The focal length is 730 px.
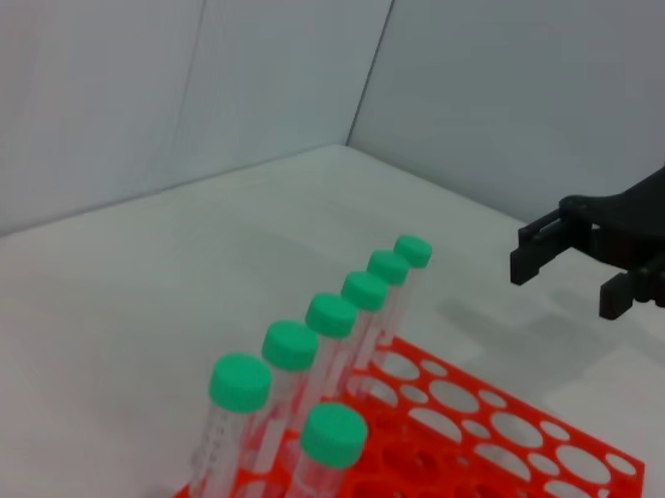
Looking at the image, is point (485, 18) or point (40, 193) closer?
point (40, 193)

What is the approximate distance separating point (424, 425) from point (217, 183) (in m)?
0.40

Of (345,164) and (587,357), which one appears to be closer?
(587,357)

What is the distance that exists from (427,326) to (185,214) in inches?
9.00

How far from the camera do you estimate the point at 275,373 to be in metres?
0.28

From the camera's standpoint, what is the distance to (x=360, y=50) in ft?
3.00

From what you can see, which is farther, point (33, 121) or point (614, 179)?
point (614, 179)

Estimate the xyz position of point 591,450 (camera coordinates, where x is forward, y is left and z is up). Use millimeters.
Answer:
(403, -139, -109)

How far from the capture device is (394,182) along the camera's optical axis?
2.976 ft

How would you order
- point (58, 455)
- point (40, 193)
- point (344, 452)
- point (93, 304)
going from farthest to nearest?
point (40, 193), point (93, 304), point (58, 455), point (344, 452)

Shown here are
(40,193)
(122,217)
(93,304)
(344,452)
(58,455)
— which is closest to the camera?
(344,452)

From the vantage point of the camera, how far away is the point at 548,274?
781 mm

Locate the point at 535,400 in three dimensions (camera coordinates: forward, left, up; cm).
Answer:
(53.6, -14.5, -11.0)

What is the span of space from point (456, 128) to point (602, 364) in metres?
0.41

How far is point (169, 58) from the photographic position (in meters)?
0.59

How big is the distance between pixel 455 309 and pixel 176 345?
0.27 m

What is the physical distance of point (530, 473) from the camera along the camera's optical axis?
37.2 centimetres

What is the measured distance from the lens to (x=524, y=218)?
0.94 m

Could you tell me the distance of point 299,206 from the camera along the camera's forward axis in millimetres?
739

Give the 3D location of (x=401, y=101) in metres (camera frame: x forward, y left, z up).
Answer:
(0.969, -0.090, 0.193)

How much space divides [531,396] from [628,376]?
0.414 feet

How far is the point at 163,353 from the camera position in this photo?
1.464ft

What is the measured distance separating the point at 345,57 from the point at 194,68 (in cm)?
29.9
